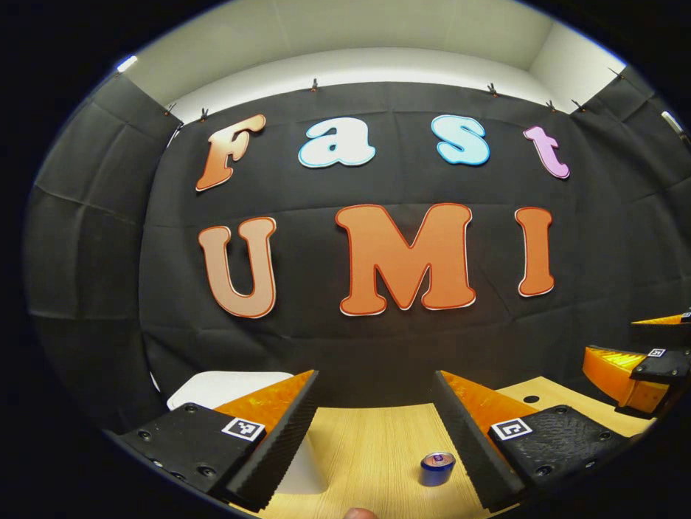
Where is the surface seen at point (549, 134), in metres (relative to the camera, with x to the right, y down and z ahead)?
(0.847, -0.624, 0.582)

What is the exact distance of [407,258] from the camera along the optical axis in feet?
2.022

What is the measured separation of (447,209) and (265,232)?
532 mm

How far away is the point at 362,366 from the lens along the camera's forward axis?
63.9cm

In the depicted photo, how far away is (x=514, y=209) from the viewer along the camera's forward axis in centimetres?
59.1

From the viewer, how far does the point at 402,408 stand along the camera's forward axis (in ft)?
2.087

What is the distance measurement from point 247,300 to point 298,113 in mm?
791

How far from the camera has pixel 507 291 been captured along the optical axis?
0.583m

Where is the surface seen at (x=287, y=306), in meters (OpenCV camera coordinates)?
(-0.173, 0.153, 0.665)

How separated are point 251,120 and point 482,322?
3.927ft

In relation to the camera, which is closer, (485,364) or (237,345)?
(485,364)

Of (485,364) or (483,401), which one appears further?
(485,364)

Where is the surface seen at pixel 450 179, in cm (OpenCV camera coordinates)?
(31.3, -27.9, 62.4)

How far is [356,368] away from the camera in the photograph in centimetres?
64.0

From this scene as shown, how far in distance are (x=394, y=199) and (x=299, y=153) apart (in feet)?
1.207

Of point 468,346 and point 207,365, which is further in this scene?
point 207,365

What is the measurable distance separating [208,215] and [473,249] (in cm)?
87.7

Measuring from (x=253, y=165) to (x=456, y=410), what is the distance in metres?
0.879

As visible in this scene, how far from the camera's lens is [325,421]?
59.5 cm

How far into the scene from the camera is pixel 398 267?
0.620 metres

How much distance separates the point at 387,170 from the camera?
662 mm
